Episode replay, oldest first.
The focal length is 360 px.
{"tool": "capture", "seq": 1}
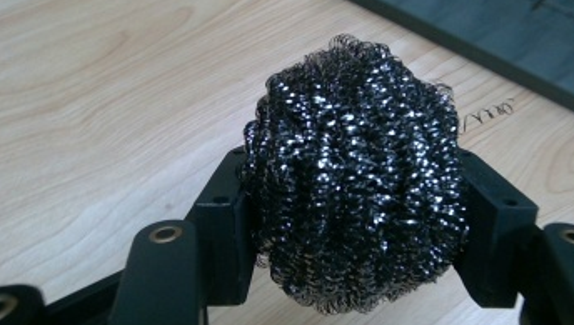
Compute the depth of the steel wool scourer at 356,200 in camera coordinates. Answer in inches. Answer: 2.7 inches
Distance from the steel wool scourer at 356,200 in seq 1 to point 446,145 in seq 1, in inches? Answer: 0.9 inches
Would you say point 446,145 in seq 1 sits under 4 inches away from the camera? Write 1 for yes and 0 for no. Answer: 1
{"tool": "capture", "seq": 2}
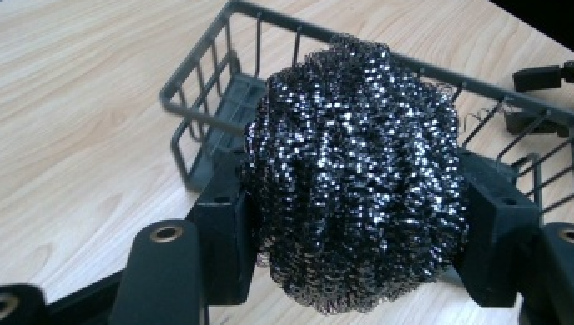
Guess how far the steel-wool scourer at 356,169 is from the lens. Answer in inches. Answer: 2.6 inches
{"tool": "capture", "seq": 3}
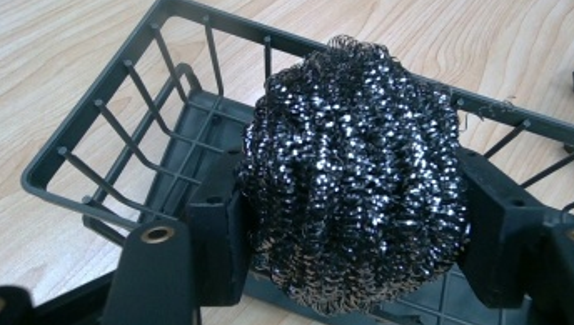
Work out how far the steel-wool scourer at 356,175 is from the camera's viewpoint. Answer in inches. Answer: 2.6 inches
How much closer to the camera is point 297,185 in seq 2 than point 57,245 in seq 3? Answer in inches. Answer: 5.5 inches
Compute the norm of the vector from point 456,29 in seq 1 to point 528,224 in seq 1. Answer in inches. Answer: 7.7 inches
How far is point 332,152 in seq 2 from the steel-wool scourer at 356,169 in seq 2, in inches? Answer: 0.2 inches
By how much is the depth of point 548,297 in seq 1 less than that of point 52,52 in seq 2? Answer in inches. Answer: 10.4 inches
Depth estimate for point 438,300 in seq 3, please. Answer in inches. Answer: 7.3 inches
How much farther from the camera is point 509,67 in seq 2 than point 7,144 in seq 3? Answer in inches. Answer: 5.4 inches
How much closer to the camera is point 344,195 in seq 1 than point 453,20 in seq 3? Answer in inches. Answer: 8.8 inches
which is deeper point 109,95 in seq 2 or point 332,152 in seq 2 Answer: Point 109,95 in seq 2
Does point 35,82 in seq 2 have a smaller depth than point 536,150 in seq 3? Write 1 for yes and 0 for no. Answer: 0
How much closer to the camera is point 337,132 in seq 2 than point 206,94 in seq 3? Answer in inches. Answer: 5.4 inches
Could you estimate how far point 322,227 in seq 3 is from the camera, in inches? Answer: 2.7 inches
